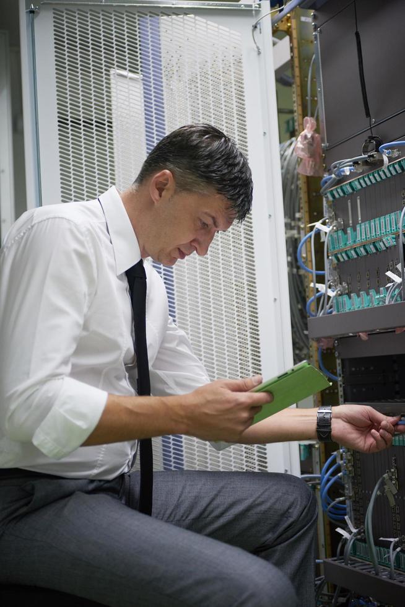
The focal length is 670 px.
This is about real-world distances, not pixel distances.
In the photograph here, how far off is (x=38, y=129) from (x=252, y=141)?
0.66 meters

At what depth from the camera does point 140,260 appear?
4.99 ft

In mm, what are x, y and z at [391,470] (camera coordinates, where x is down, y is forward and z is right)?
(447, 1786, 507)

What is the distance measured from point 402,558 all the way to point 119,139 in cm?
143

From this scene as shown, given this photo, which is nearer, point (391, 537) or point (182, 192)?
point (182, 192)

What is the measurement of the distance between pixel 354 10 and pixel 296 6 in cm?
31

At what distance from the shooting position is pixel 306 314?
2723 mm

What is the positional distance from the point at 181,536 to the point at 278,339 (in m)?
0.98

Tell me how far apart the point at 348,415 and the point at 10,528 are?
85 centimetres

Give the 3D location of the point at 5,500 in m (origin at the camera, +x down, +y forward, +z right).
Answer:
(0.38, 1.29, -0.38)

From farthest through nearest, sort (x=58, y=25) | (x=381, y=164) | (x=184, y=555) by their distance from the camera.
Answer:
(x=58, y=25), (x=381, y=164), (x=184, y=555)

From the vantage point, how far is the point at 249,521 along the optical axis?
5.33 feet

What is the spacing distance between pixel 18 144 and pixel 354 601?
2.36 meters

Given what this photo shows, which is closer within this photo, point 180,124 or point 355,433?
point 355,433

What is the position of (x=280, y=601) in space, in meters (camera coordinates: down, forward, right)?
(0.50, 1.11, 0.13)

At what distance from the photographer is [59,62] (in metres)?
2.03

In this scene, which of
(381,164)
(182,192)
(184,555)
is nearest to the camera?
(184,555)

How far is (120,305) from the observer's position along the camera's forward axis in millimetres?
1418

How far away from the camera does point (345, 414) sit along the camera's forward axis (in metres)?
1.67

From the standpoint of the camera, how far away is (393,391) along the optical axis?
1.96 metres

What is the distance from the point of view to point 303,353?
282 cm

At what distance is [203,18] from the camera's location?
214 centimetres

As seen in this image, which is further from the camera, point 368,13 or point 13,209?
point 13,209
